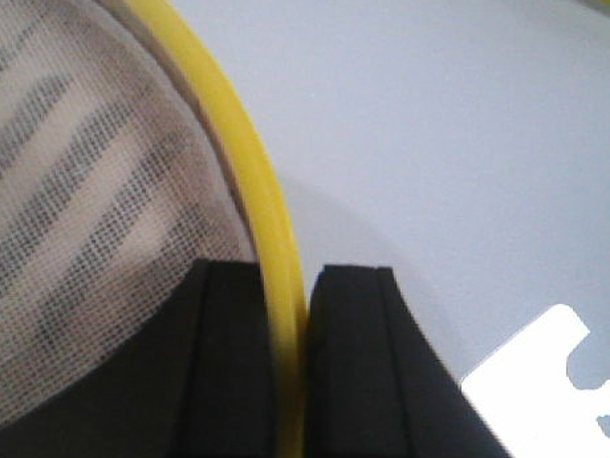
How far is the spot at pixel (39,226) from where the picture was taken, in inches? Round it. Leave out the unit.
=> 6
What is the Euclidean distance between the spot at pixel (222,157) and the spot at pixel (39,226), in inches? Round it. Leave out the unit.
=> 2
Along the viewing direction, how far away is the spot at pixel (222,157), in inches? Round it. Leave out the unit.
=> 5
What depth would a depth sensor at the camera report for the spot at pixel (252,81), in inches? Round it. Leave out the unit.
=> 10
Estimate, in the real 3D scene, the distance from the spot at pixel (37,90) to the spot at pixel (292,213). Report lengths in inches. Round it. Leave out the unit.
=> 4
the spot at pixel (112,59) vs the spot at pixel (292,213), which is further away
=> spot at pixel (292,213)
